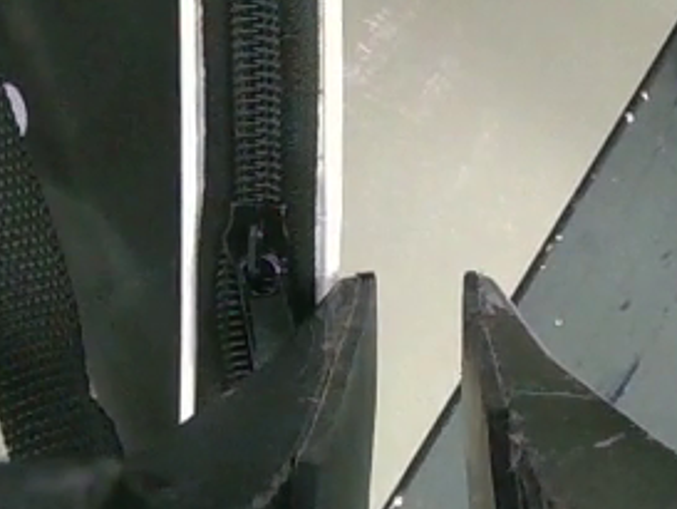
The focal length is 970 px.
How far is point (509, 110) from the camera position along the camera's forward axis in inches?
12.47

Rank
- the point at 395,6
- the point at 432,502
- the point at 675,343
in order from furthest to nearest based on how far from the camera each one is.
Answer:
the point at 675,343
the point at 432,502
the point at 395,6

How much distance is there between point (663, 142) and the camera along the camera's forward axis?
34.7 centimetres

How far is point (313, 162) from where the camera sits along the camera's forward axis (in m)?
0.138

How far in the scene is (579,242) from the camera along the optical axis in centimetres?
34.1

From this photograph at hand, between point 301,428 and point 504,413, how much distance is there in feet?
0.064

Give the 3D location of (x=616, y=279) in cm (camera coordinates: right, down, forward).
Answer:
(10.2, 0.9, 35.0)

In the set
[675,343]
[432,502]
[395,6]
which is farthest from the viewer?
[675,343]

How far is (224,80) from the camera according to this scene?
0.451ft

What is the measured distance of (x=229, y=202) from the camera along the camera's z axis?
14.2cm

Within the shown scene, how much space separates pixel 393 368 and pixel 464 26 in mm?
113

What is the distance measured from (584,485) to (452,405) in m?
0.263

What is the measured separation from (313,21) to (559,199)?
21.6 cm

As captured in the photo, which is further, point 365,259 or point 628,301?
point 628,301

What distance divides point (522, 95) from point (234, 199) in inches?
7.76

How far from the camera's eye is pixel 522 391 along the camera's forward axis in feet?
0.321

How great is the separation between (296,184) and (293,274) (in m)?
0.013

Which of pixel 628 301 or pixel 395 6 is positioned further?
pixel 628 301

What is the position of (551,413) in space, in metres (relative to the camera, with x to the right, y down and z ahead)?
(0.020, 0.015, 0.092)

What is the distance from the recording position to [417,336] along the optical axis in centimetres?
32.1

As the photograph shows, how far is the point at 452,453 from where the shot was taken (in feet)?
1.104

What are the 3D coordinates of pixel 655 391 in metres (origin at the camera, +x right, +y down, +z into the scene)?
(0.122, 0.052, 0.369)
